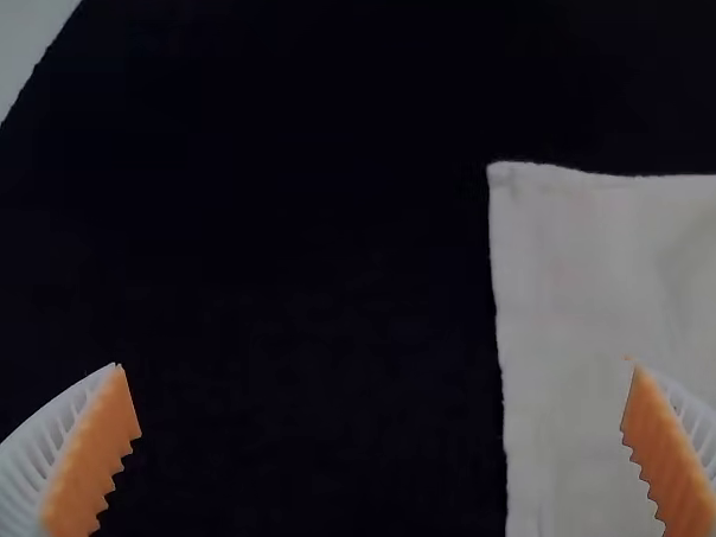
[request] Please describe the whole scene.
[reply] A white cloth lies on the right over a very dark surface, and a pale area shows in the top left corner. The orange and white fingers of a gripper reach in from the lower left and lower right.
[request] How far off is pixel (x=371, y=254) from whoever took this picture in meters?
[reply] approximately 0.304 meters
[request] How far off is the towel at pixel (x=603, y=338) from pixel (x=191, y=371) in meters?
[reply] approximately 0.183 meters
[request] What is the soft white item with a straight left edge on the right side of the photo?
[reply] A piece of white cloth
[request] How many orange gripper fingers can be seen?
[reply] There are two orange gripper fingers.
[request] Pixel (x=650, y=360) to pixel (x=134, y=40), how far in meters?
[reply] approximately 0.385 meters
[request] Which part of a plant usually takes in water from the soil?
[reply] The roots
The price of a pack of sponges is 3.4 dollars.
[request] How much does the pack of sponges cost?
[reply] 3.4 dollars
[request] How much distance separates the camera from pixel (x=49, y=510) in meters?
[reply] approximately 0.084 meters
